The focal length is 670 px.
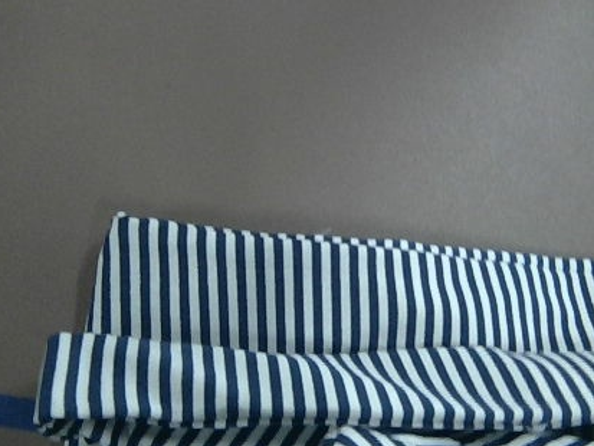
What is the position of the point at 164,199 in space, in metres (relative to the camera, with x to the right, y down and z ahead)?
(-0.048, -0.009, 0.246)

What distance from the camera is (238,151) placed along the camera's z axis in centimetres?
25.5

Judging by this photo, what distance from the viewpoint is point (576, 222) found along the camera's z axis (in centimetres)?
26.8

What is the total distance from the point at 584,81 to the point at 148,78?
0.187 metres

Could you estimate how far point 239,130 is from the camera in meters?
0.258

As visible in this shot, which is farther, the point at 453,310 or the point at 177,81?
the point at 177,81

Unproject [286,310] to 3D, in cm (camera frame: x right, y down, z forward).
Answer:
(-0.3, 3.0, 22.7)

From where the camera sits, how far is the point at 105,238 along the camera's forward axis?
0.229 m

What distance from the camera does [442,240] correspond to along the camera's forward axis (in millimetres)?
255

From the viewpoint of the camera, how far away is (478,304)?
23.9cm

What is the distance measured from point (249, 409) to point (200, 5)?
163 mm

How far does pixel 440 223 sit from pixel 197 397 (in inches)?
4.56

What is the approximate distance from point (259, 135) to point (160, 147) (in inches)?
1.47

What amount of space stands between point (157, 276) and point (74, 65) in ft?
0.300

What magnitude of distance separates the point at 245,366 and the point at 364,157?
3.89 inches

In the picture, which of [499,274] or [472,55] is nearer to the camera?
[499,274]

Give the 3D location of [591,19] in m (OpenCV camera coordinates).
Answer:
(0.136, -0.094, 0.305)

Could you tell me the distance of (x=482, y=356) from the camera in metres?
0.225

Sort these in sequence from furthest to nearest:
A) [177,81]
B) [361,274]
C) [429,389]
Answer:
[177,81], [361,274], [429,389]

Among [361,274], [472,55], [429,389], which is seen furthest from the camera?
[472,55]

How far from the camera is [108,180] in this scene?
0.245m

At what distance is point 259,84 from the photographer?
265 millimetres

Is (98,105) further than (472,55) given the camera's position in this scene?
No
